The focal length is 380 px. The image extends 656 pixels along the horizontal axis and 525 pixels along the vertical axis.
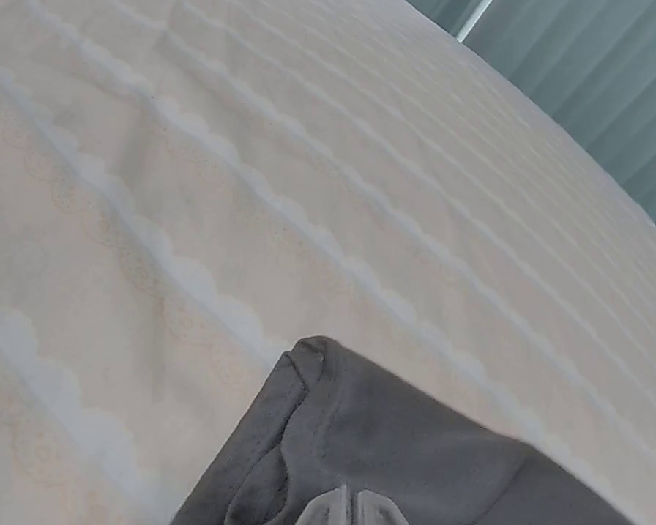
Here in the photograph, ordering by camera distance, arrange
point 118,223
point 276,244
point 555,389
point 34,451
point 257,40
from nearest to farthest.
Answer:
point 34,451 < point 118,223 < point 276,244 < point 555,389 < point 257,40

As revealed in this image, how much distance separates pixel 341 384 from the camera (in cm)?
14.7

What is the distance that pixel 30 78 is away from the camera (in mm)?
202

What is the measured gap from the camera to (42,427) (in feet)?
0.344

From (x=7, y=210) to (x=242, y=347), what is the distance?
128 millimetres

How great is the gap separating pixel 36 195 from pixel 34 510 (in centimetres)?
13.8

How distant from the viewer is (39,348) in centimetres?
12.0

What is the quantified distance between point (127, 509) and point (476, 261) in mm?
273

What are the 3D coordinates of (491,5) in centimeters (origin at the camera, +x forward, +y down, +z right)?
(117.0, -94.2, 57.0)

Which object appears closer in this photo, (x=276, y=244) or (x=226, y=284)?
(x=226, y=284)

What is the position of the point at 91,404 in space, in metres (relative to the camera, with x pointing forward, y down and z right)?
(0.117, 0.048, -0.085)

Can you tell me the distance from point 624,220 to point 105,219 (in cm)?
93.0

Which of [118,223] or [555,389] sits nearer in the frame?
[118,223]

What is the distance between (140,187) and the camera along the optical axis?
188mm

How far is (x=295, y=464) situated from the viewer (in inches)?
4.59

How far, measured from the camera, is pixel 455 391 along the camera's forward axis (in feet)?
0.639

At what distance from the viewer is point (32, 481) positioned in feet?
0.306

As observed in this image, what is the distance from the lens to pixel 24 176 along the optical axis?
16.0cm

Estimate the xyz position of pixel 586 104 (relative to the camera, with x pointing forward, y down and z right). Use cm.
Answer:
(117.1, -60.2, 92.7)

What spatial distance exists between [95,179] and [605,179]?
112.5cm

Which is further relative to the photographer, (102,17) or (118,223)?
(102,17)

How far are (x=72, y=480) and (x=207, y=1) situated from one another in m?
0.483

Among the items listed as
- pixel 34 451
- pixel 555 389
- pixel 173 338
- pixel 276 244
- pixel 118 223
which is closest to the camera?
pixel 34 451
